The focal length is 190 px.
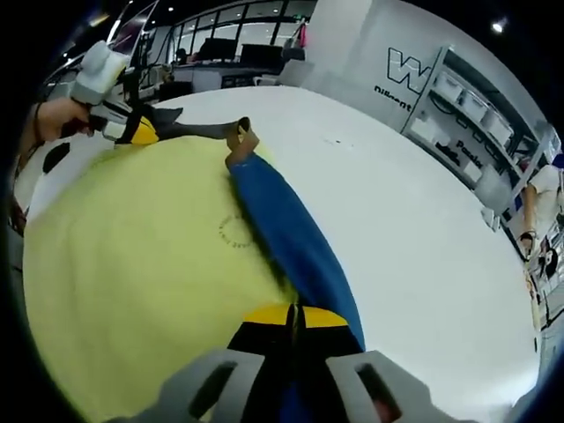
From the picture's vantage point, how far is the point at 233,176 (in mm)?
170

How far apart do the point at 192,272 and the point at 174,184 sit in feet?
0.334

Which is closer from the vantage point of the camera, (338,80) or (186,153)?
(186,153)

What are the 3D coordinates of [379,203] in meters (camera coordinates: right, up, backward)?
(0.118, 0.023, -0.235)

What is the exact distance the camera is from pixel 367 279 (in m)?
0.150

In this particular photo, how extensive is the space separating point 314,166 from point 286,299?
186 millimetres

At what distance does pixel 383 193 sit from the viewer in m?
0.257

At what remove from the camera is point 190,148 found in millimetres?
206

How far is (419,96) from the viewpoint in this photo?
1.492m

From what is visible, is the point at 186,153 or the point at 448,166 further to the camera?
the point at 448,166

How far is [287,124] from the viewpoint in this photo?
34.2 centimetres

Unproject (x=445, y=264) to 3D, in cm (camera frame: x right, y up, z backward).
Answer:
(21.3, -6.2, -19.0)

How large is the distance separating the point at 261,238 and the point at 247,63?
236.4 cm

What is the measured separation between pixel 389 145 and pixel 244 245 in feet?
1.704

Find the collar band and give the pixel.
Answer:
[240, 141]

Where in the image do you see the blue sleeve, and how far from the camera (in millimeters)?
[286, 237], 135 millimeters

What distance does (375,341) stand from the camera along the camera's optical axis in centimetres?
11.2

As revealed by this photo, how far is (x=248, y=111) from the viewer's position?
35.8cm
